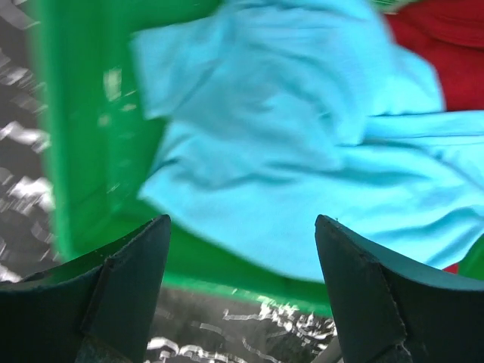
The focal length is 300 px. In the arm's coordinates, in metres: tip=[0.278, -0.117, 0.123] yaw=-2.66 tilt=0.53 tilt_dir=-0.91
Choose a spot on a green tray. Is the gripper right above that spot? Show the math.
Green tray: pixel (76, 151)
Where the gripper would land: (250, 184)
Gap right in the image ≈ -0.126 m
Gap up in the image ≈ 0.020 m
Image right, in the arm's axes = (cos(yaw), sin(yaw)) = (cos(-2.66), sin(-2.66)) = (-0.886, -0.463)
Image up, in the arm's axes = (-sin(yaw), cos(yaw)) = (0.463, -0.886)
Move = gap right × image right + gap up × image up = -0.126 × (-0.886, -0.463) + 0.020 × (0.463, -0.886) = (0.121, 0.041) m
Target = tip + move = (0.278, -0.117) + (0.121, 0.041) = (0.399, -0.076) m
Length of the move = √(0.121² + 0.041²) = 0.128 m
Lined up (within 0.02 m)? 0.128 ≥ 0.02, so no
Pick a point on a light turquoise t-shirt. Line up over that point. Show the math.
Light turquoise t-shirt: pixel (302, 144)
Where the gripper would land: (250, 184)
Gap right in the image ≈ 0.033 m
Gap up in the image ≈ 0.028 m
Image right, in the arm's axes = (cos(yaw), sin(yaw)) = (cos(-2.66), sin(-2.66)) = (-0.886, -0.463)
Image up, in the arm's axes = (-sin(yaw), cos(yaw)) = (0.463, -0.886)
Move = gap right × image right + gap up × image up = 0.033 × (-0.886, -0.463) + 0.028 × (0.463, -0.886) = (-0.016, -0.040) m
Target = tip + move = (0.278, -0.117) + (-0.016, -0.040) = (0.262, -0.157) m
Length of the move = √((-0.016)² + (-0.040)²) = 0.043 m
Already lined up (within 0.02 m)? 0.043 ≥ 0.02, so no
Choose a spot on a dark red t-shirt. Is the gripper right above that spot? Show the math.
Dark red t-shirt: pixel (442, 34)
Where the gripper would land: (250, 184)
Gap right in the image ≈ 0.116 m
Gap up in the image ≈ 0.093 m
Image right, in the arm's axes = (cos(yaw), sin(yaw)) = (cos(-2.66), sin(-2.66)) = (-0.886, -0.463)
Image up, in the arm's axes = (-sin(yaw), cos(yaw)) = (0.463, -0.886)
Move = gap right × image right + gap up × image up = 0.116 × (-0.886, -0.463) + 0.093 × (0.463, -0.886) = (-0.060, -0.136) m
Target = tip + move = (0.278, -0.117) + (-0.060, -0.136) = (0.218, -0.253) m
Length of the move = √((-0.060)² + (-0.136)²) = 0.149 m
Lined up (within 0.02 m)? 0.149 ≥ 0.02, so no
